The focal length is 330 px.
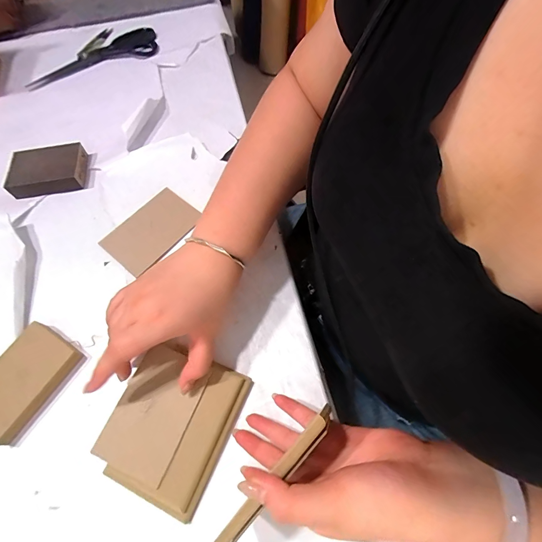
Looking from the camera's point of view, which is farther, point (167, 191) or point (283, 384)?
point (167, 191)

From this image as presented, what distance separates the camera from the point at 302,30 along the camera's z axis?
5.224 feet

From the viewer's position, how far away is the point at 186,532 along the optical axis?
29.7 centimetres

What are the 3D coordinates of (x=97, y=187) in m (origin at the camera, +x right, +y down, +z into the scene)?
(-0.247, -0.119, 0.466)

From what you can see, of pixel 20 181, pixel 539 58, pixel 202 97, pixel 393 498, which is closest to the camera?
pixel 539 58

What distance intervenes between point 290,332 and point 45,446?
0.903 ft

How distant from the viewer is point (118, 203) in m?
0.451

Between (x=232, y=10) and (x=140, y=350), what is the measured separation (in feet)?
6.717

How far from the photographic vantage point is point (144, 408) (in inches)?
12.72

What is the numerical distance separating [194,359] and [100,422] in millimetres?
126

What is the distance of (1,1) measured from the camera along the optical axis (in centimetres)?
56.2

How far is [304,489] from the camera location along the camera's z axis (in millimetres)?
211

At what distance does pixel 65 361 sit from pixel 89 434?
7.9cm

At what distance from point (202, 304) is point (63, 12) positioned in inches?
28.59

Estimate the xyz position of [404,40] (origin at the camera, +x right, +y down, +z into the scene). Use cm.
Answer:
(7.9, -13.6, 19.3)

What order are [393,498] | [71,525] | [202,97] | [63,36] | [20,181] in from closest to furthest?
[393,498], [71,525], [20,181], [202,97], [63,36]

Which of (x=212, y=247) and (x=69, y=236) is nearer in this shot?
(x=212, y=247)

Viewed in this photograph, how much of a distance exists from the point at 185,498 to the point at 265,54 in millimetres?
1893

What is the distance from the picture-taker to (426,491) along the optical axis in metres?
0.209

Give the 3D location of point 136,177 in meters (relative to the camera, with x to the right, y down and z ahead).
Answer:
(-0.190, -0.132, 0.461)

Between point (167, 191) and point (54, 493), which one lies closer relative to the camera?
point (54, 493)

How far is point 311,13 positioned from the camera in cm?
150.3

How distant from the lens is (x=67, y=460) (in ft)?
1.060
